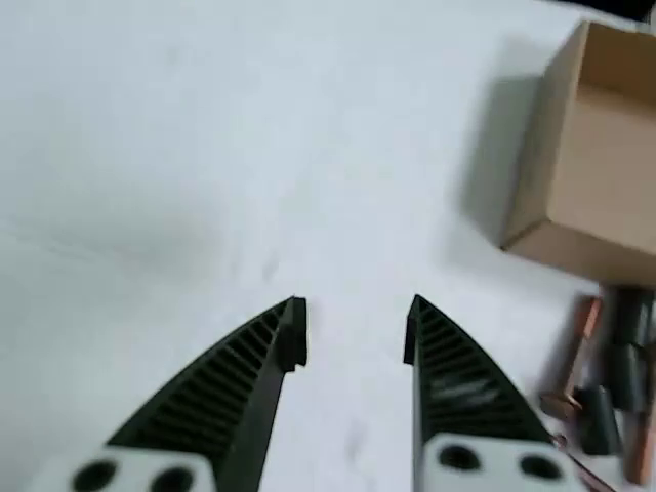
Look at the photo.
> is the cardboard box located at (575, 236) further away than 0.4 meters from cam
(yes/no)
no
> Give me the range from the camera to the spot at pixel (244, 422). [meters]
The spot at pixel (244, 422) lies at roughly 0.088 meters from the camera.
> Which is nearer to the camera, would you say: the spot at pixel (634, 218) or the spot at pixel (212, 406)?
Of the spot at pixel (212, 406) and the spot at pixel (634, 218), the one nearer the lens is the spot at pixel (212, 406).
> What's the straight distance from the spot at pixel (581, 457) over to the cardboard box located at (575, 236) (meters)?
The cardboard box located at (575, 236) lies at a distance from the spot at pixel (581, 457) of about 0.112 meters.
